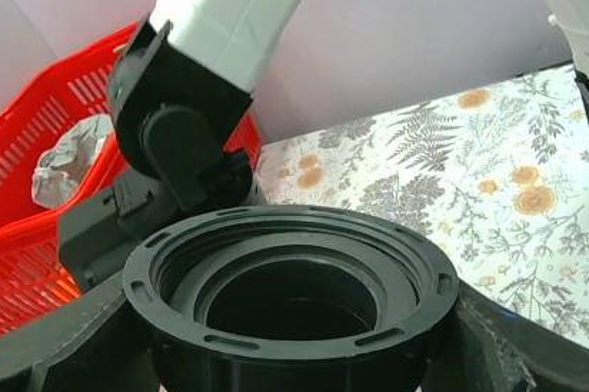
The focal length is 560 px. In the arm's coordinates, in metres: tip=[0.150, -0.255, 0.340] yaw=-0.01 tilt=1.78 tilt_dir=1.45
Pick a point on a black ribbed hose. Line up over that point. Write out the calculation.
Black ribbed hose: at (289, 279)
Where the gripper would land: (290, 266)
Gap right in the picture ≈ 0.002 m
Gap up in the picture ≈ -0.012 m
Picture right, in the arm's axes = (cos(yaw), sin(yaw)) = (cos(-0.01), sin(-0.01)) = (1.000, -0.010)
Picture up, in the arm's axes = (-sin(yaw), cos(yaw)) = (0.010, 1.000)
Move = gap right · picture right + gap up · picture up = 0.002 · (1.000, -0.010) + (-0.012) · (0.010, 1.000) = (0.002, -0.012) m
Target = tip + move = (0.150, -0.255) + (0.002, -0.012) = (0.152, -0.267) m
Distance to move = √(0.002² + (-0.012)²) = 0.012 m
Lined up already (within 0.02 m)? 0.012 < 0.02, so yes
